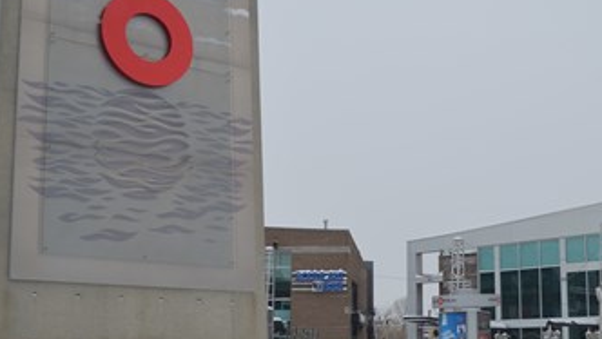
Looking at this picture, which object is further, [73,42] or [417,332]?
[417,332]

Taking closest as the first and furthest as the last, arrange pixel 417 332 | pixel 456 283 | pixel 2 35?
pixel 2 35 → pixel 456 283 → pixel 417 332

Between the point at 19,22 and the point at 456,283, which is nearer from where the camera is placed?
the point at 19,22

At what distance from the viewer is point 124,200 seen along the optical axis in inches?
641

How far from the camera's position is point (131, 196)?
16390 mm

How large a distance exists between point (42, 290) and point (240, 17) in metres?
6.93

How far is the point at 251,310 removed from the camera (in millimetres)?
17589

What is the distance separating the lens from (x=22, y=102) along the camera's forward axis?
15587mm

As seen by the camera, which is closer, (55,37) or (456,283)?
(55,37)

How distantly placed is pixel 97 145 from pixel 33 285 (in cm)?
262

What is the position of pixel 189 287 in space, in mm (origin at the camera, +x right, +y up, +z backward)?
(-1975, -2107, -16821)

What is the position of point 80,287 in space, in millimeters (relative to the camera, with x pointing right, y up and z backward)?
(-3552, -1911, -15456)

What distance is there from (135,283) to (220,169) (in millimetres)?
2837

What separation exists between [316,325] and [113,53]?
61.6 meters

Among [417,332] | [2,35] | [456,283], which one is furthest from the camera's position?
[417,332]

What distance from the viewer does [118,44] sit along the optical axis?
54.9ft

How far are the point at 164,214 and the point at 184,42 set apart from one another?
337cm

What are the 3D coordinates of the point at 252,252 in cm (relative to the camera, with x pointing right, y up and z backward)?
(-91, -160, -1788)

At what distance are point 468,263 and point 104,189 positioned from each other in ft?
190

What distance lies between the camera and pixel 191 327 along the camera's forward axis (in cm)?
1667

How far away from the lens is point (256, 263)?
1786 centimetres

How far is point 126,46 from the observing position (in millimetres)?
16833

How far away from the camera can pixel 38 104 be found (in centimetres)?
1575
